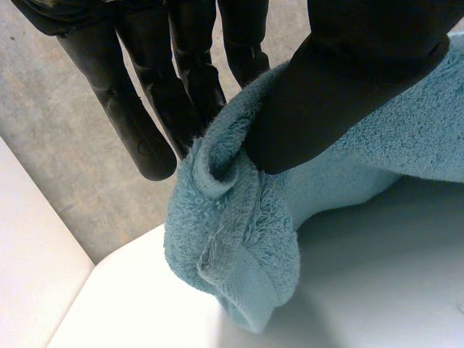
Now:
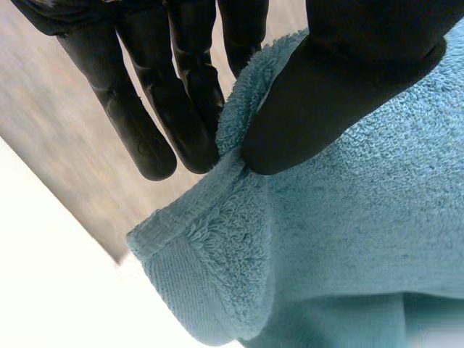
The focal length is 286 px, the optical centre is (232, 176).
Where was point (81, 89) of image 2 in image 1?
[72, 77]
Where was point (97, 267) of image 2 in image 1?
[69, 264]
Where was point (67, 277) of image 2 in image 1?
[26, 269]
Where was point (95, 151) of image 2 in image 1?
[82, 143]
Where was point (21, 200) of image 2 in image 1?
out of view
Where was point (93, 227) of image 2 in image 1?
[75, 223]
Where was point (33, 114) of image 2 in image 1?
[22, 100]
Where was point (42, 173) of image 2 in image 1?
[26, 162]
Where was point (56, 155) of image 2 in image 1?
[41, 144]
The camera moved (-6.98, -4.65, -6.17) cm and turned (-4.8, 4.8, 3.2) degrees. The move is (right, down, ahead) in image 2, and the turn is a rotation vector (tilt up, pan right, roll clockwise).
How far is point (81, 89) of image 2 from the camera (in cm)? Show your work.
Same point in image 1: (72, 77)
Lens distortion: small
Corrected for the turn = (72, 77) rotated by (4.8, -4.8, -3.2) degrees = (26, 54)
Disparity in x = 26 - 81 = -55 px
Pixels from centre = 26 - 232 = -206 px
Depth = (focal length * move right - pixels from centre * move ahead) / disparity = (286 * (-6.98) - (-206) * (-6.17)) / (-55) = (-1996.28 - 1271.02) / (-55) = -3267.3 / (-55) = 59.4 cm
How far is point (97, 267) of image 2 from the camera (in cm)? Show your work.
Same point in image 1: (69, 264)
Lens distortion: small
Corrected for the turn = (69, 264) rotated by (4.8, -4.8, -3.2) degrees = (45, 252)
Disparity in x = 45 - 97 = -52 px
Pixels from centre = 45 - 232 = -187 px
Depth = (focal length * move right - pixels from centre * move ahead) / disparity = (286 * (-6.98) - (-187) * (-6.17)) / (-52) = (-1996.28 - 1153.79) / (-52) = -3150.07 / (-52) = 60.6 cm
